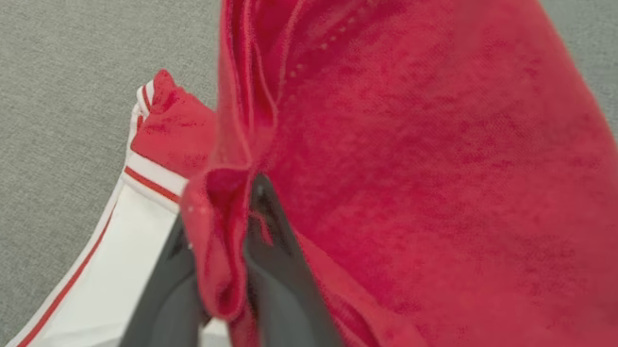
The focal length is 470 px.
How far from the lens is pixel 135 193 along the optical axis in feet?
0.734

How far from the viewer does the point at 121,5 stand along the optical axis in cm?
31.8

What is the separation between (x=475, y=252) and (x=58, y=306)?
0.179 metres

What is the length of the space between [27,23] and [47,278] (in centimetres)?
20.5

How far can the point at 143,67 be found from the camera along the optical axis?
0.933 feet

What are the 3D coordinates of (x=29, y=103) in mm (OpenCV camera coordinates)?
(-178, -45, 270)

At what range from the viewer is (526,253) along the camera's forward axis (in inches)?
5.70

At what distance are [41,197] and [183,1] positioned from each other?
172 mm

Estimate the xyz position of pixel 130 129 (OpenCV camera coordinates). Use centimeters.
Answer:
(-10.1, -2.5, 25.2)

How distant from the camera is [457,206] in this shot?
139 millimetres

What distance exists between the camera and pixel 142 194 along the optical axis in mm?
222

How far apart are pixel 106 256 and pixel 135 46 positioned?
5.97 inches

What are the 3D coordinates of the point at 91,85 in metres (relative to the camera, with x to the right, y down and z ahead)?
(-0.138, -0.056, 0.277)

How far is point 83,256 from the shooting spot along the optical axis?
0.721 feet

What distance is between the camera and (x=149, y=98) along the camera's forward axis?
9.29 inches

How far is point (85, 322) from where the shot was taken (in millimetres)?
194
